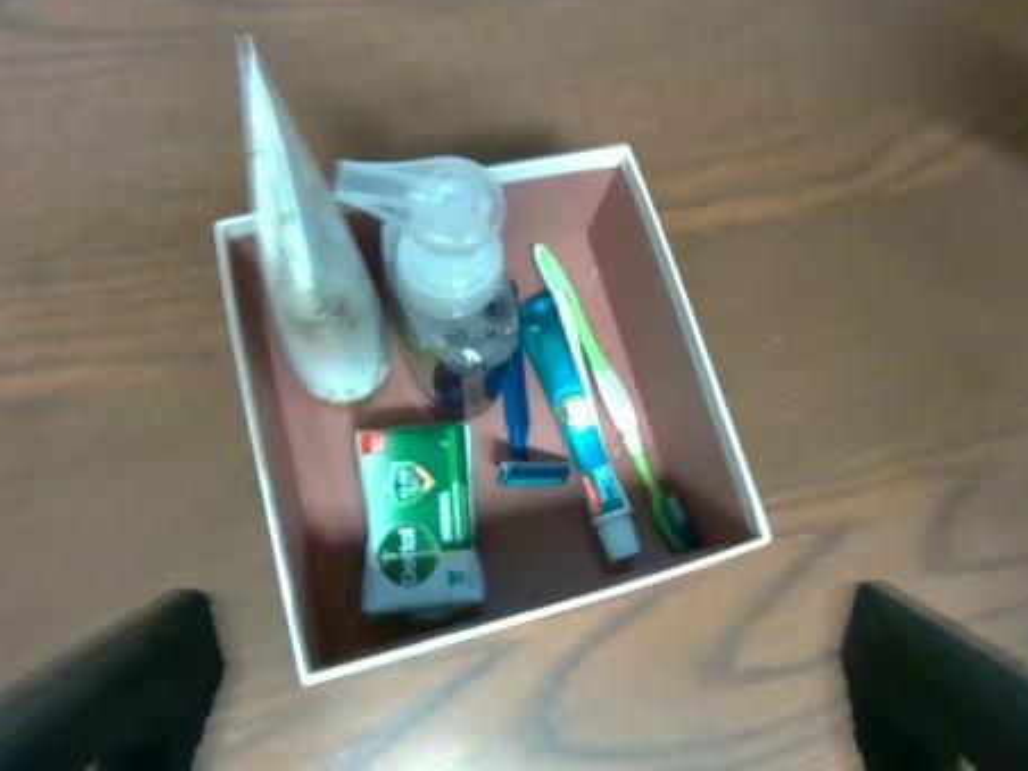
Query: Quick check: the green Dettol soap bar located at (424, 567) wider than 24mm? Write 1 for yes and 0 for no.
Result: 1
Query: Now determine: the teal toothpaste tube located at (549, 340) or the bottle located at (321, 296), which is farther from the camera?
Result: It's the teal toothpaste tube.
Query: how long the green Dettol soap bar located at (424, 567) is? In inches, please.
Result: Around 3.4in long.
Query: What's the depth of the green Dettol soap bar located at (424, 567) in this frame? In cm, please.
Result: Roughly 33.6cm.
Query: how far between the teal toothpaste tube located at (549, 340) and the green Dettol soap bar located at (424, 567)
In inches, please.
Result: approx 5.2in
